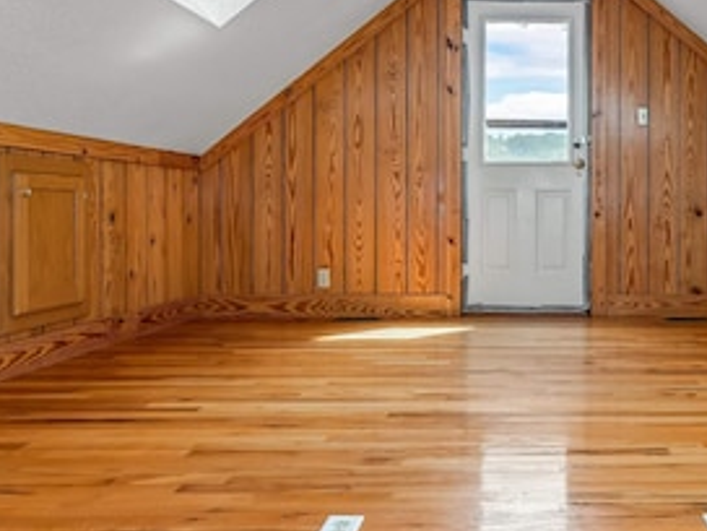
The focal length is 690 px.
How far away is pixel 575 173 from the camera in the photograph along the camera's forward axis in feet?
12.8

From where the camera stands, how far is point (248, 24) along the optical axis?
10.8 ft

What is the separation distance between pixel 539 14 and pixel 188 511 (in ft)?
11.0

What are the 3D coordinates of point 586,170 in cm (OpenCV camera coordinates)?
(137, -56, 387)

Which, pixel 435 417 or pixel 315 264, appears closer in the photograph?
pixel 435 417

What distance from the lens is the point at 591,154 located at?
384cm

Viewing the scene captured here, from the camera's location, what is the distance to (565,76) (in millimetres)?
3911

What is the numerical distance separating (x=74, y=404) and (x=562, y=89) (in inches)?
114

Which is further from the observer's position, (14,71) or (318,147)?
(318,147)

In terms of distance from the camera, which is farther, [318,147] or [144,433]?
[318,147]

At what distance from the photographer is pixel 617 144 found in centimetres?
379

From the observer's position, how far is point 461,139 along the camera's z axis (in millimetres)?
4020

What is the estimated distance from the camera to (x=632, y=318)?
12.4 ft

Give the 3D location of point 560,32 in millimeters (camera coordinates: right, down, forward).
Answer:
(1235, -1395, 3899)

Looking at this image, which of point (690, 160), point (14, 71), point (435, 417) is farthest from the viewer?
point (690, 160)

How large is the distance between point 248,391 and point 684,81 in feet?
9.49

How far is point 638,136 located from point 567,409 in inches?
89.2

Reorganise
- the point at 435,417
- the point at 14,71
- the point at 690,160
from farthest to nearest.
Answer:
the point at 690,160 → the point at 14,71 → the point at 435,417

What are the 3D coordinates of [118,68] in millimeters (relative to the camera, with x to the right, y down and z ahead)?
(-880, -791, 3023)

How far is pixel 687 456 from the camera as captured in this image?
164 cm

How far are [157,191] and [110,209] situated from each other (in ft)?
1.31

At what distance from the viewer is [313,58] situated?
13.2ft

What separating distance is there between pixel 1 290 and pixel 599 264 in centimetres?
281
